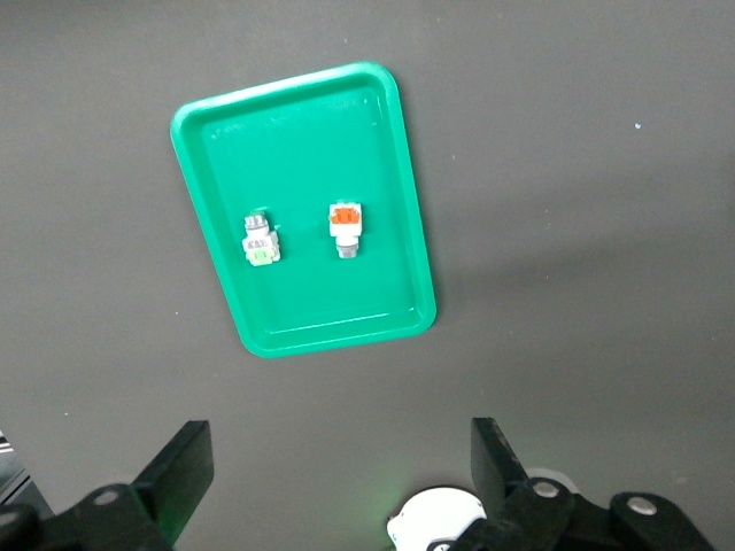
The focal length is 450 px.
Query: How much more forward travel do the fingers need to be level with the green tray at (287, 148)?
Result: Approximately 38.5 cm.
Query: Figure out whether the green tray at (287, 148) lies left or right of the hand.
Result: Should be left.
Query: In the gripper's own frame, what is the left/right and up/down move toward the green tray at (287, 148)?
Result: Go 9.0 cm left and 18.7 cm up.
